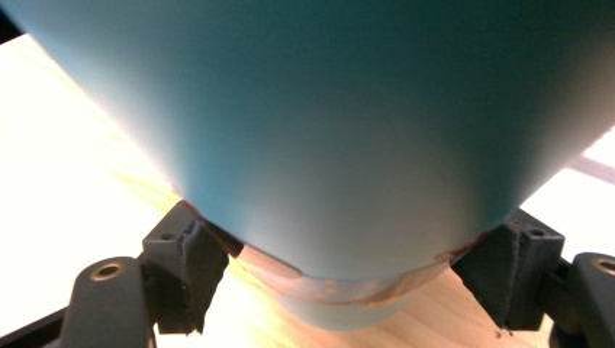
pixel (131, 195) z-depth: 22.0 cm
camera range to pixel (166, 276): 6.8 cm
pixel (131, 195) → pixel (22, 70) length: 22.7 cm
